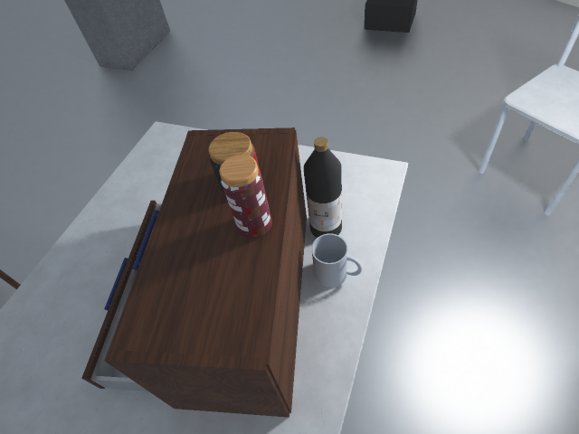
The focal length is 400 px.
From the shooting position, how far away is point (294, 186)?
0.855 m

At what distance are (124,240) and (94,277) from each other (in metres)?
0.127

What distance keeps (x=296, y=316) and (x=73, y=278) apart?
634 millimetres

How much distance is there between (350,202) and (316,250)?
0.239 meters

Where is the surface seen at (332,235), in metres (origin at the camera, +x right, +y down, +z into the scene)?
(0.102, 0.044, 0.948)

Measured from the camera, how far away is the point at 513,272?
1.775 metres

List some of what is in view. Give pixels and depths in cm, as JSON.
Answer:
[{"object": "jar", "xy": [246, 195], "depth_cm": 61.8}, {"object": "bottle", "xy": [323, 190], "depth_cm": 91.4}, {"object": "mug", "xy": [331, 253], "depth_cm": 101.2}]

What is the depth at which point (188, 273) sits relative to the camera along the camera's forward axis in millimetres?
682

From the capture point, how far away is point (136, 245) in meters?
1.008

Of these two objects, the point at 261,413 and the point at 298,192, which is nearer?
the point at 261,413

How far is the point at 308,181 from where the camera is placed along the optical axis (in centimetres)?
91.1

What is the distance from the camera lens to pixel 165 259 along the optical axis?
70.5 centimetres

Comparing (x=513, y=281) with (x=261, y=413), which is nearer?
(x=261, y=413)

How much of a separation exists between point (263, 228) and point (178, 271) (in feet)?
0.539

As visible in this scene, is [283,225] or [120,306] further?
[120,306]

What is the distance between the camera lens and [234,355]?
586 mm

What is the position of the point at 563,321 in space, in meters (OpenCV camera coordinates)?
(1.115, 0.426, 1.621)

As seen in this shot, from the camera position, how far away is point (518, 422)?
1.422 m
